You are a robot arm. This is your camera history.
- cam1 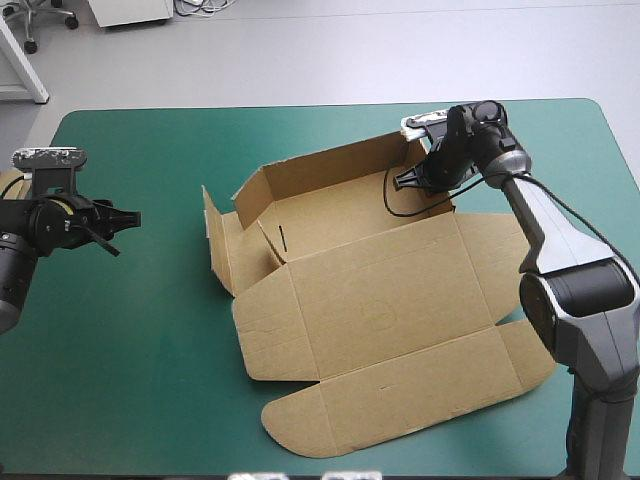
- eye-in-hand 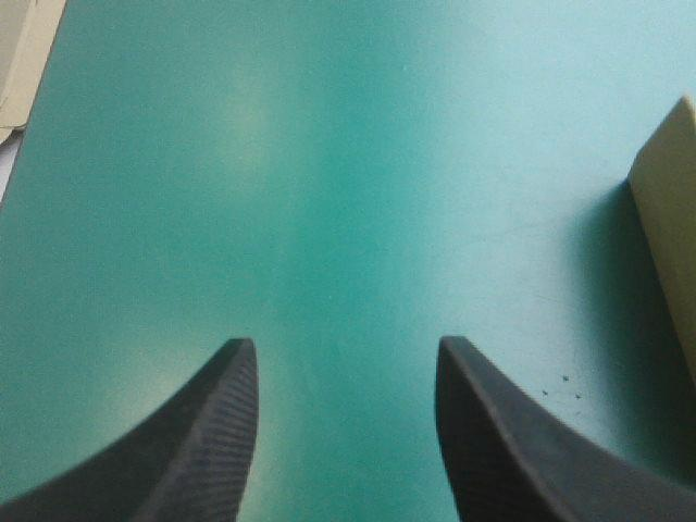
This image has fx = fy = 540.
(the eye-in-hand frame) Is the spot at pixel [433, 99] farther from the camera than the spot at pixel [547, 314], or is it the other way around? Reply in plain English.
It would be the spot at pixel [433, 99].
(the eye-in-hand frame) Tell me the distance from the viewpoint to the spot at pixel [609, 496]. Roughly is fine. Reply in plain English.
Estimated at 62 mm.
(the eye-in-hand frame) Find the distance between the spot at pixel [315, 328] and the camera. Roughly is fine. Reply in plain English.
305 mm, roughly.
